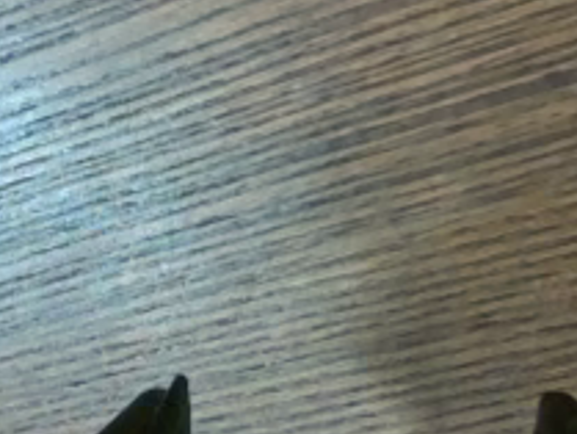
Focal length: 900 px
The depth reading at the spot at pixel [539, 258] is 115 mm.
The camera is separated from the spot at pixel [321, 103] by 120 mm.
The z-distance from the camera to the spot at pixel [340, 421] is 127 mm.
